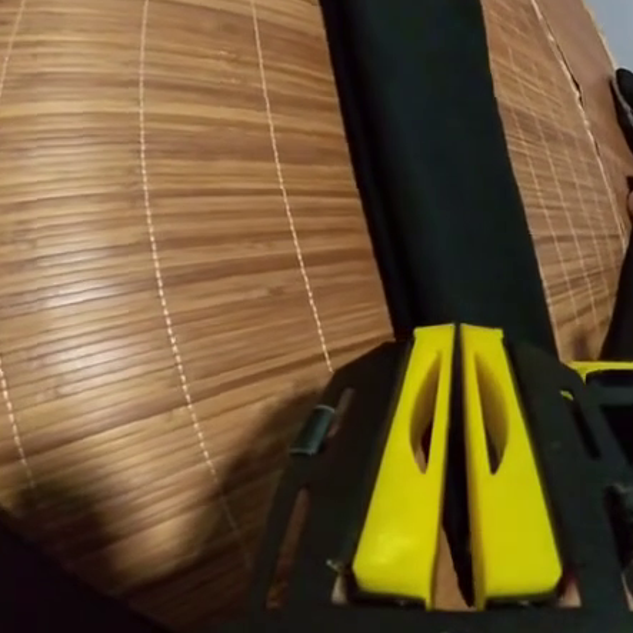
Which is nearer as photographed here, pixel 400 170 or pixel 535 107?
pixel 400 170

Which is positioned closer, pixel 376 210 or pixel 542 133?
pixel 376 210

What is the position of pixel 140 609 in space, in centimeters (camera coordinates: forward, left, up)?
(15.2, 9.2, -12.6)

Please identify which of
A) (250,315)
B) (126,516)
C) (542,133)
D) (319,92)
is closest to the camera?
(126,516)

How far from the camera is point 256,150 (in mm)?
245

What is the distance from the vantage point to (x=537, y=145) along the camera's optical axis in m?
0.48

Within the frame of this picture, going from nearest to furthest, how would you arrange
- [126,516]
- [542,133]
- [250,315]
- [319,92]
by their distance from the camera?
[126,516]
[250,315]
[319,92]
[542,133]

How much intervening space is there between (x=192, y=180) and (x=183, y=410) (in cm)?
11.9

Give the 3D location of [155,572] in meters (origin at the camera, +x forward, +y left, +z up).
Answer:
(0.162, 0.083, -0.112)

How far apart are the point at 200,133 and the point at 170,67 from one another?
50 mm

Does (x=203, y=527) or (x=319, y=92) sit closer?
(x=203, y=527)

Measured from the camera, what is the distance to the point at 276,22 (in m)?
0.27

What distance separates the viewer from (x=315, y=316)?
0.24m

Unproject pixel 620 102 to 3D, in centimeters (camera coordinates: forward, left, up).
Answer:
(90.0, -87.9, 70.6)

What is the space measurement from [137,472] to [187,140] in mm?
171

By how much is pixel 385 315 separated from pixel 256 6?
0.844ft

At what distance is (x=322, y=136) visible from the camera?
0.28 metres

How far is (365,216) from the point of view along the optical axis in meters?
0.28

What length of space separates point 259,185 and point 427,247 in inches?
4.59

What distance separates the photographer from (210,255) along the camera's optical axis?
0.22 m

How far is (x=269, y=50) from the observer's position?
0.869 ft

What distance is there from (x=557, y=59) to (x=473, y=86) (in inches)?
22.63

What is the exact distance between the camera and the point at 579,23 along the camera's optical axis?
92.0 centimetres
